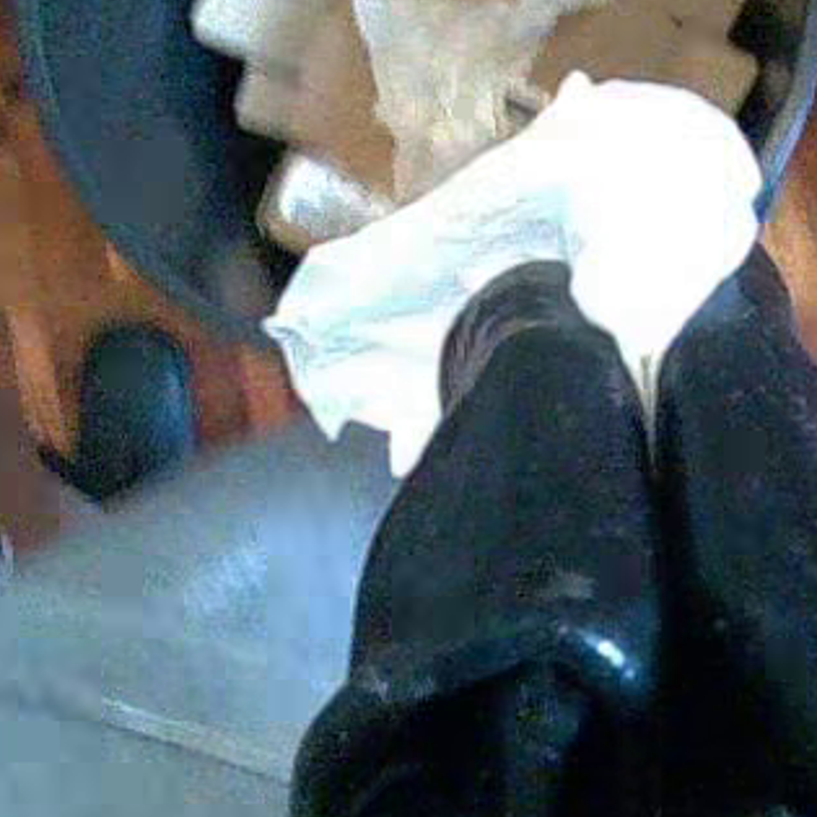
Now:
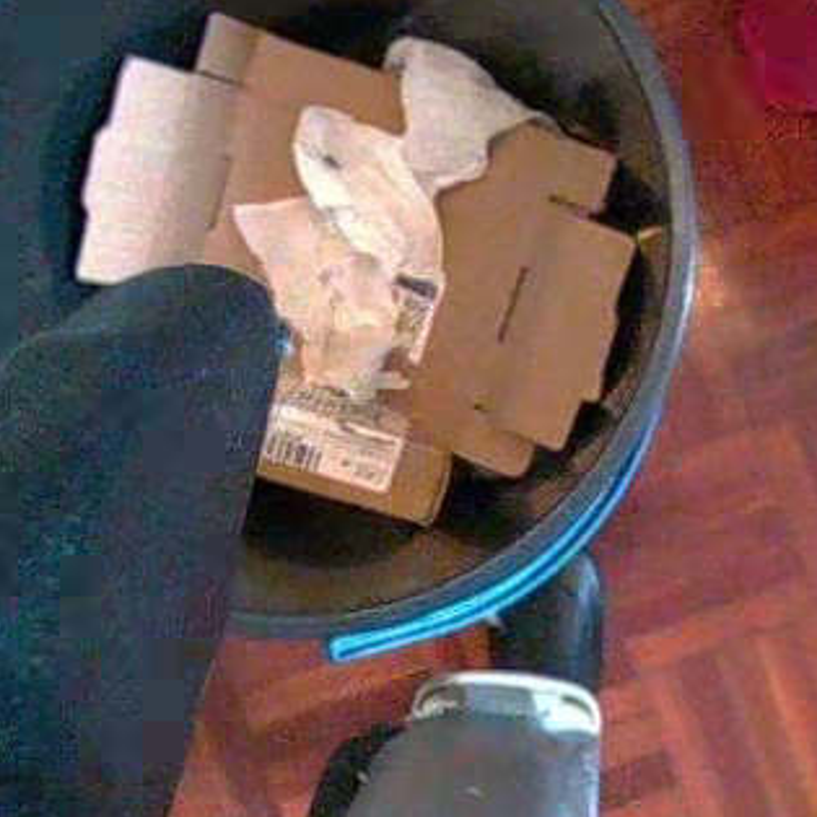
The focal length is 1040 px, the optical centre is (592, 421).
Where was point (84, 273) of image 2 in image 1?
[201, 25]
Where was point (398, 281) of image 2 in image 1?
[502, 97]
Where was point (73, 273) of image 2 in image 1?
[189, 22]
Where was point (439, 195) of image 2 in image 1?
[560, 14]
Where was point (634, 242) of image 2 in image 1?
[757, 73]
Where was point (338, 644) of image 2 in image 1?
moved
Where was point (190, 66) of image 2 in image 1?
out of view
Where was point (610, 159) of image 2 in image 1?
out of view
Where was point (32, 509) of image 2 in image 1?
on the gripper
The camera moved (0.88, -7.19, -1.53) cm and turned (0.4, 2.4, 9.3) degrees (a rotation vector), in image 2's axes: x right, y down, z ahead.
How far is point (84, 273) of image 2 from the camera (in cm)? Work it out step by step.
Same point in image 1: (201, 25)
Lens distortion: small
Corrected for the turn = (201, 25) rotated by (-0.4, -2.4, -9.3) degrees = (92, 99)
Disparity in y = 99 - 273 = -174 px
Pixels from centre = 99 - 421 = -322 px
Depth = (focal length * move down - pixels from centre * move ahead) / disparity = (1040 * (-7.19) - (-322) * (-1.53)) / (-174) = (-7477.6 - 492.66) / (-174) = -7970.26 / (-174) = 45.8 cm
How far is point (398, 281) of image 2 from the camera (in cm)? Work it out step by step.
Same point in image 1: (502, 97)
Lens distortion: small
Corrected for the turn = (502, 97) rotated by (-0.4, -2.4, -9.3) degrees = (407, 126)
Disparity in y = 126 - 281 = -155 px
Pixels from centre = 126 - 421 = -295 px
Depth = (focal length * move down - pixels from centre * move ahead) / disparity = (1040 * (-7.19) - (-295) * (-1.53)) / (-155) = (-7477.6 - 451.35) / (-155) = -7928.95 / (-155) = 51.2 cm
